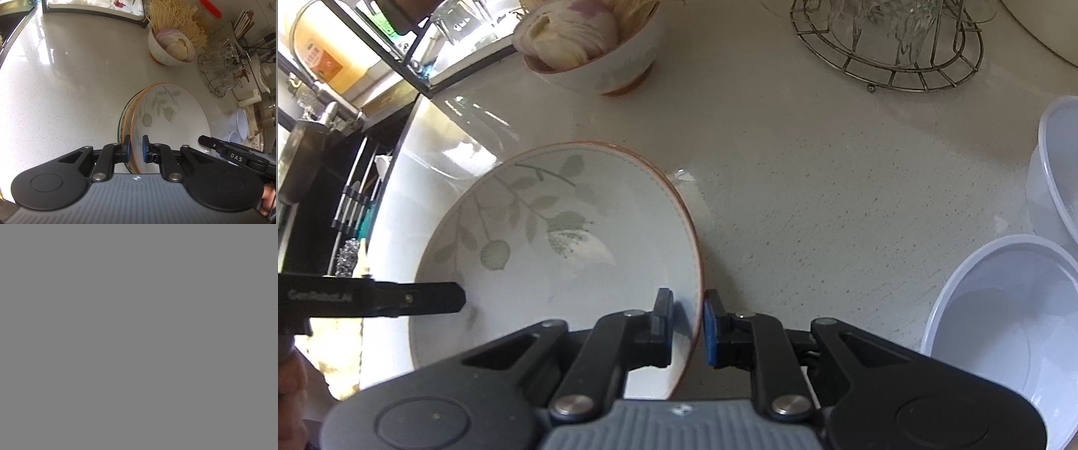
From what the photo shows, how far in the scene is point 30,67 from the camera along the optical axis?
165mm

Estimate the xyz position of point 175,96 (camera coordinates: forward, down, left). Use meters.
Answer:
(0.217, -0.020, -0.066)

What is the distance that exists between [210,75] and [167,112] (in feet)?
0.829

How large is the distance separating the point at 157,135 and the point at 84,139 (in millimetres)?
114

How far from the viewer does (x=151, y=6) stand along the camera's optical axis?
0.204 meters

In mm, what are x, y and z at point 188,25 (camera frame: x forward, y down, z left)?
(229, -183, -112)

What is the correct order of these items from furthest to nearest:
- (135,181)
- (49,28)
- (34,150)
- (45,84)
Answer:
(49,28), (45,84), (34,150), (135,181)

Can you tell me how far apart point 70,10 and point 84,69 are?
19.0cm

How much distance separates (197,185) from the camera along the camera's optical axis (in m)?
0.048

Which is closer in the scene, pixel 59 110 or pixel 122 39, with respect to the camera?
pixel 59 110

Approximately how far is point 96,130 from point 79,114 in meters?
0.036

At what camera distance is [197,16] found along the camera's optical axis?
313 millimetres

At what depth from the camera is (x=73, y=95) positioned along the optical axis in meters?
0.192

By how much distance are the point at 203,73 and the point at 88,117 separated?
0.354 metres

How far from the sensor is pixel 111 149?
9.3 cm

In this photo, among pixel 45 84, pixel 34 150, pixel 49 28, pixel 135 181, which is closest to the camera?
pixel 135 181

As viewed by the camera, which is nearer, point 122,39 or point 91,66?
point 91,66

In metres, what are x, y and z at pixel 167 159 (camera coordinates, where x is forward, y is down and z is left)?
(0.078, 0.033, -0.020)

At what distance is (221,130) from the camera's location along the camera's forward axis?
34.0 cm

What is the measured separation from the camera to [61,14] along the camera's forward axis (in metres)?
0.213

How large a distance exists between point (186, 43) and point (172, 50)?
0.031 metres

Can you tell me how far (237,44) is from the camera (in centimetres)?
34.4

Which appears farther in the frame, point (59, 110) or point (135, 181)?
point (59, 110)
